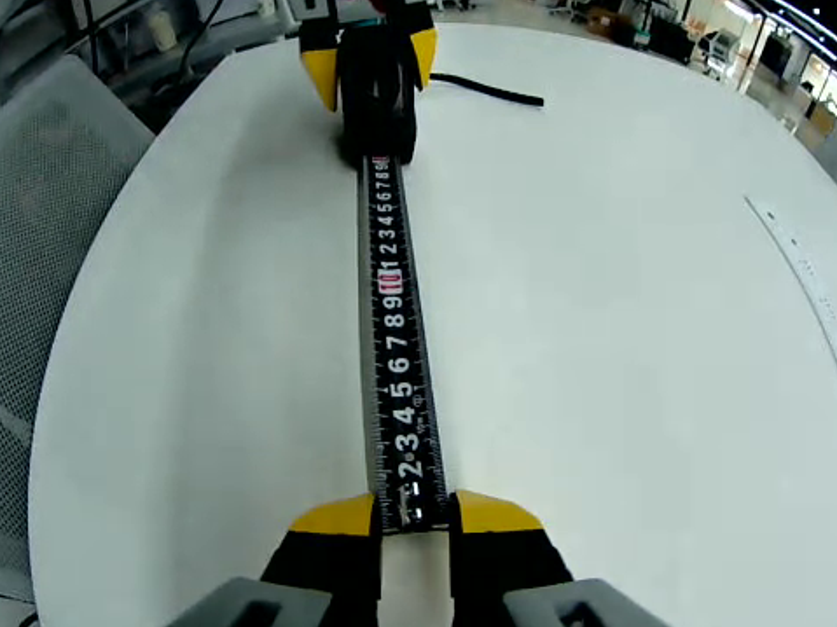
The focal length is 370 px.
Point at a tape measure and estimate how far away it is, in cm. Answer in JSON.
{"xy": [408, 474], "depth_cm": 12.0}
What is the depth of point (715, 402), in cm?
14.2
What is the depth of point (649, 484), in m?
0.13
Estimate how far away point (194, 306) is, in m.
0.17
